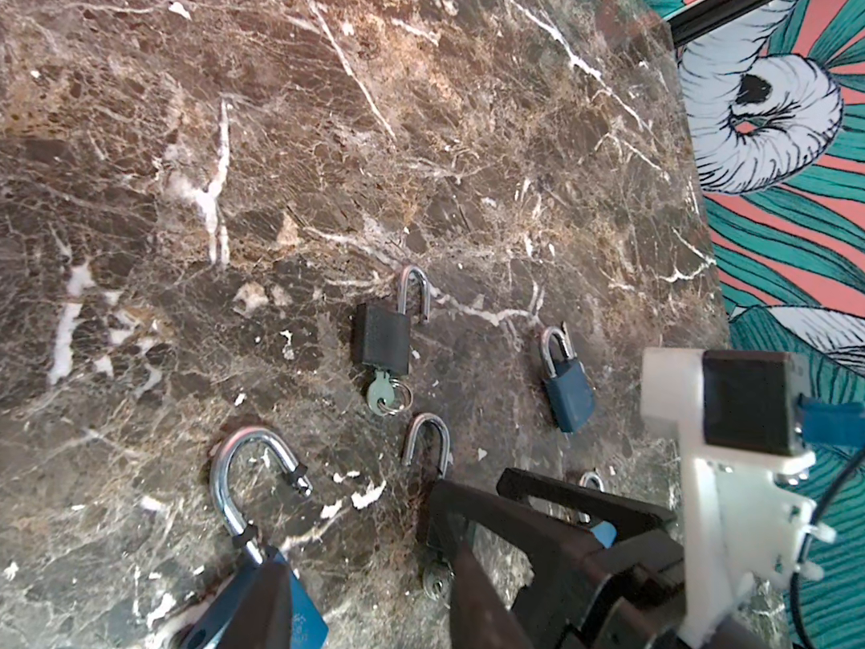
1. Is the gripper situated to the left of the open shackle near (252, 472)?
no
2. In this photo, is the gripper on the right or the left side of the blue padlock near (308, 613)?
right
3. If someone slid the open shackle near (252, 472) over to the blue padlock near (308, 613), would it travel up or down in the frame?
down
